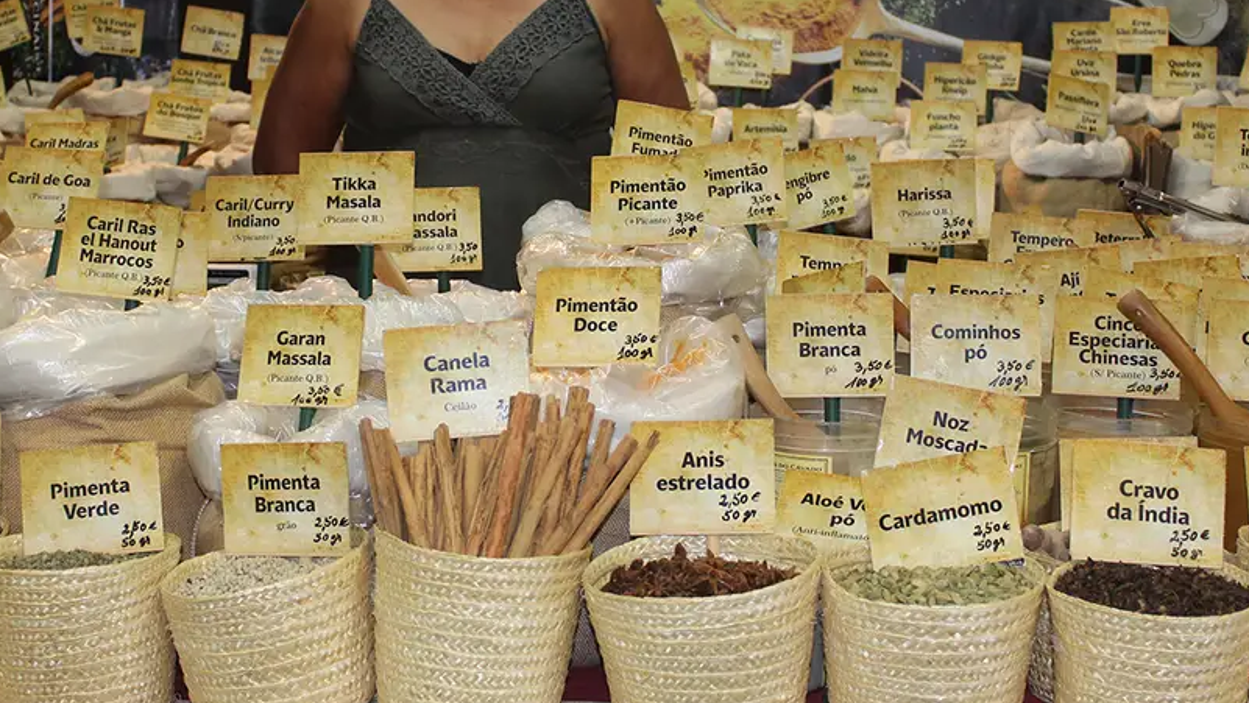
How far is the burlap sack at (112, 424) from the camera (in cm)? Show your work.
Opposite edges: (1, 494), (203, 494)
Actual size ~ 20.6 cm
Apparent size = 203 - 1 = 202 px
Focal length ~ 1790 px
Distance from the camera = focal length * actual size / apparent size = 1790 * 20.6 / 202 = 182.5 cm
